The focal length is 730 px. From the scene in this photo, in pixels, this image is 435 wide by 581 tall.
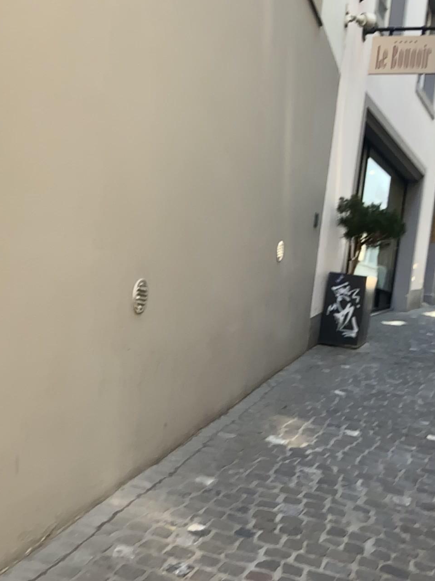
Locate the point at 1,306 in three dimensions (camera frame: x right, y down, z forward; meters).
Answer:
(-0.66, 0.05, 2.22)

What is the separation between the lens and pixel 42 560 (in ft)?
7.99

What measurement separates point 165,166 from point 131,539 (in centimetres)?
162

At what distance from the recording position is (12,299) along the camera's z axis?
7.42 ft

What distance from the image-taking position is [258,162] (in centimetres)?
491

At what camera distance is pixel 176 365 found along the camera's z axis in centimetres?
374

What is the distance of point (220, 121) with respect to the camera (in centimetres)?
403

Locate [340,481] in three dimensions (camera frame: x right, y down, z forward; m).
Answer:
(0.60, 0.93, 3.52)

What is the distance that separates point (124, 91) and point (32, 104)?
64 cm

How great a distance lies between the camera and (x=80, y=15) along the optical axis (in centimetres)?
248

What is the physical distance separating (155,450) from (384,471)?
1.18 metres

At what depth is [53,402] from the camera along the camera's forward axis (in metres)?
2.56

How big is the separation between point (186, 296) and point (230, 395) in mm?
1190

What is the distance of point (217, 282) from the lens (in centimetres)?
425

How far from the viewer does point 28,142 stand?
2.28m

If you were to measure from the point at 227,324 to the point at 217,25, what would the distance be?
1.71 m

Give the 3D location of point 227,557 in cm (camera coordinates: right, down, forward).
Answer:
(4, 97, 261)
